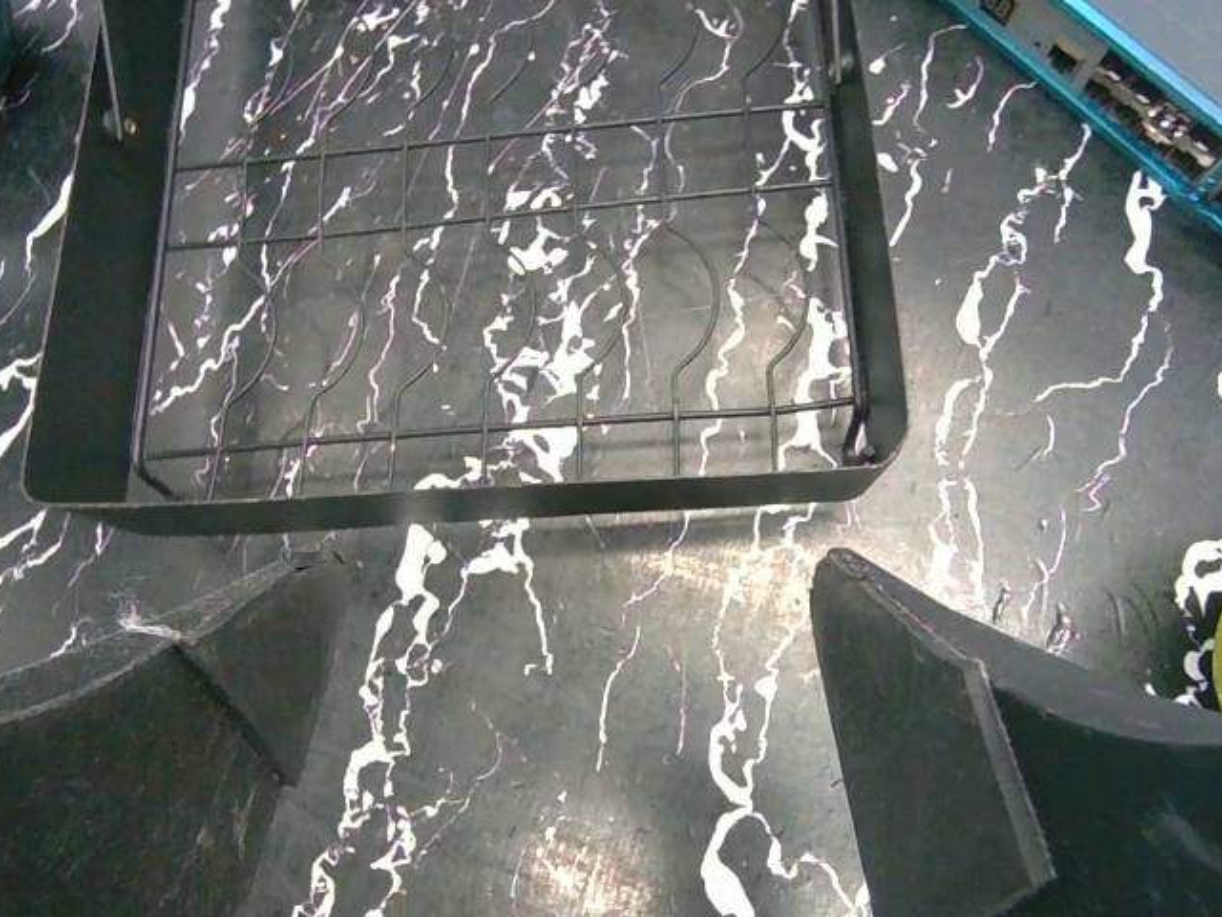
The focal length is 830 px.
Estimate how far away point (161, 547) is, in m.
0.335
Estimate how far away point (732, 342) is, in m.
0.334
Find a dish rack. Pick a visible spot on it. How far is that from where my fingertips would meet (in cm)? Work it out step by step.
Where the fingertips would meet: pixel (572, 565), depth ~ 14.9 cm
Dish rack: pixel (476, 258), depth ~ 35.4 cm
Forward = object depth - fingertip depth = 35.4 - 14.9 = 20.5 cm
Right of the fingertips ~ -5.2 cm
Down from the fingertips ~ -10.7 cm
Straight-line distance = sqrt(forward**2 + right**2 + down**2) = sqrt(20.5**2 + (-5.2)**2 + (-10.7)**2) = 23.7 cm
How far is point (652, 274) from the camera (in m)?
0.345
